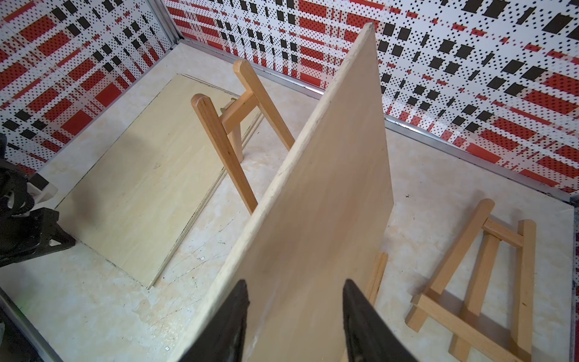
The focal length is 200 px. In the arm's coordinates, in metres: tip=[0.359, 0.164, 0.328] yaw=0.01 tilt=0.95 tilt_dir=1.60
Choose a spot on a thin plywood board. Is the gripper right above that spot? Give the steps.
Thin plywood board: pixel (329, 193)
Spot straight below the gripper: (294, 293)
Offset right in the picture ~ 0.029 m
Offset up in the picture ~ 0.067 m
Picture right, in the arm's axes = (cos(yaw), sin(yaw)) = (cos(0.01), sin(0.01)) = (1.000, 0.010)
Picture up, in the arm's axes = (-sin(yaw), cos(yaw)) = (-0.010, 1.000)
Move = offset right * picture right + offset up * picture up = 0.029 * (1.000, 0.010) + 0.067 * (-0.010, 1.000) = (0.028, 0.067) m
Goal = tip + move = (0.359, 0.164) + (0.028, 0.067) = (0.387, 0.231) m
Distance to move = sqrt(0.028**2 + 0.067**2) = 0.073 m
Lined up (within 0.02 m)? 0.073 >= 0.02, so no
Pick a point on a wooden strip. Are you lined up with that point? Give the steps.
Wooden strip: pixel (376, 272)
Spot straight below the gripper: (294, 293)
Offset right in the picture ~ 0.134 m
Offset up in the picture ~ 0.031 m
Picture right, in the arm's axes = (cos(yaw), sin(yaw)) = (cos(0.01), sin(0.01)) = (1.000, 0.010)
Picture up, in the arm's axes = (-sin(yaw), cos(yaw)) = (-0.010, 1.000)
Move = offset right * picture right + offset up * picture up = 0.134 * (1.000, 0.010) + 0.031 * (-0.010, 1.000) = (0.134, 0.032) m
Goal = tip + move = (0.359, 0.164) + (0.134, 0.032) = (0.493, 0.196) m
Distance to move = sqrt(0.134**2 + 0.032**2) = 0.138 m
Lined up (within 0.02 m)? 0.138 >= 0.02, so no
